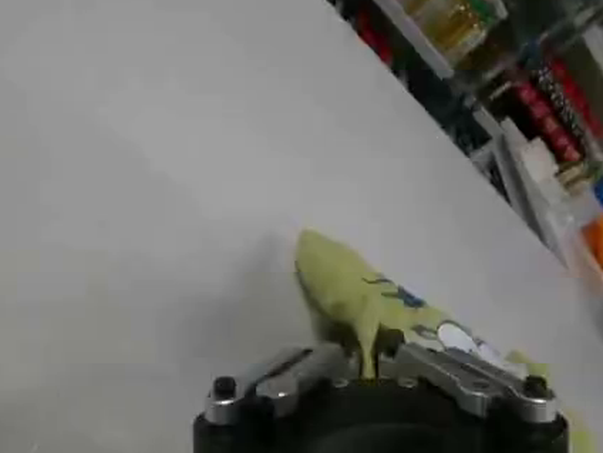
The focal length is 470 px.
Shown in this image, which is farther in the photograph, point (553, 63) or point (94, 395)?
point (553, 63)

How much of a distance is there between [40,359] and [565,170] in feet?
5.533

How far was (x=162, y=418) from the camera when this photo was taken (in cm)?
16.6

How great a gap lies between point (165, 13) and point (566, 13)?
1.144 m

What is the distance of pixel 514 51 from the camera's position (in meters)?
1.165

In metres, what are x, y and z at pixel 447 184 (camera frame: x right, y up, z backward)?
(0.169, 0.048, -0.530)

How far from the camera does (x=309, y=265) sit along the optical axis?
25.7 centimetres

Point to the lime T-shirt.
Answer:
(371,314)

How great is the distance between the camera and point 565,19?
108.1cm

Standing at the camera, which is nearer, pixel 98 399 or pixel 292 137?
pixel 98 399

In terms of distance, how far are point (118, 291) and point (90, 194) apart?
42 mm

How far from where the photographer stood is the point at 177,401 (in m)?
0.173

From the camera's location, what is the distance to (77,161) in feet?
0.640

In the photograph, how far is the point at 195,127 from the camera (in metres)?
0.260

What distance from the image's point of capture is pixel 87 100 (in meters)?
0.215

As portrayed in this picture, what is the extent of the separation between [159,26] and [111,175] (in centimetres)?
12.6

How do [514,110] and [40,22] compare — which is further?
[514,110]

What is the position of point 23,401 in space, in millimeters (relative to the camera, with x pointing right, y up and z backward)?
(-80, -50, -141)
